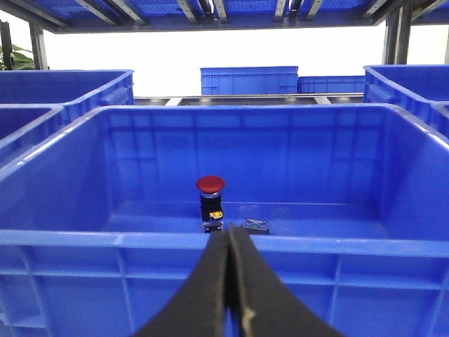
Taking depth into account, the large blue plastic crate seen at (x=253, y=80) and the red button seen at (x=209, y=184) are 105.8 centimeters apart.
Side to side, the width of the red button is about 3.7 centimeters.
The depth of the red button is 45.8 centimeters.
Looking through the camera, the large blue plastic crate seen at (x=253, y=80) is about 144.0 centimeters away.
